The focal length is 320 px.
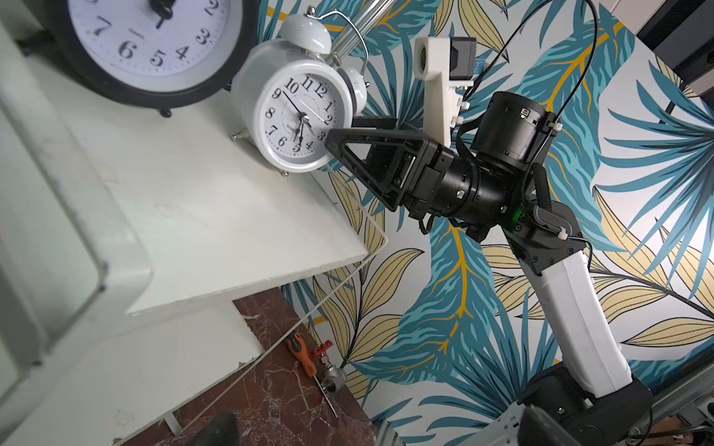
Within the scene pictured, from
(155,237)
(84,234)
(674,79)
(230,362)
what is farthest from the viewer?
(674,79)

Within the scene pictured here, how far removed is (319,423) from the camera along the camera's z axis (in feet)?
2.01

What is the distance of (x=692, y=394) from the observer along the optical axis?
1.891ft

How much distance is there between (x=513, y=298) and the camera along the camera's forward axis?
0.70m

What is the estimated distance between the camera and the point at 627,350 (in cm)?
63.2

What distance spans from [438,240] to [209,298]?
675 mm

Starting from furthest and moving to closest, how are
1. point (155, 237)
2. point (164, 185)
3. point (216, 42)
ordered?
point (216, 42) > point (164, 185) > point (155, 237)

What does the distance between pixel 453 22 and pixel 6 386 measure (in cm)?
88.9

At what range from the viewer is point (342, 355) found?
82.6 cm

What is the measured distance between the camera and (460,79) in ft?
0.94

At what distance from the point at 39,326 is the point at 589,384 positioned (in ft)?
1.58

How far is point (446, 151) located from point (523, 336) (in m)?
0.59

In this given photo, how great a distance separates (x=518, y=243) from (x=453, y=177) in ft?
0.34

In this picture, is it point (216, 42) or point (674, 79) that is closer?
point (216, 42)

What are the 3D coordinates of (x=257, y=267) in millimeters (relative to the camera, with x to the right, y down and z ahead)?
(-48, 21, 163)

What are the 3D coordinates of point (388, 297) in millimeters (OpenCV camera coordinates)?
(81, 174, 791)

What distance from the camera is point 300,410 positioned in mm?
602

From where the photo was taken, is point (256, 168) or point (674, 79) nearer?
point (256, 168)

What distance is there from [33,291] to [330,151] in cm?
22.0

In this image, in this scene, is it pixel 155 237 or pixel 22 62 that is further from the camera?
pixel 155 237

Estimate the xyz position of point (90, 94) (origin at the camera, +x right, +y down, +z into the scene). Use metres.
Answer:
(-0.116, -0.052, 0.152)

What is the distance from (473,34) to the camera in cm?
74.9

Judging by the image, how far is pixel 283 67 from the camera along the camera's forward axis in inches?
9.09
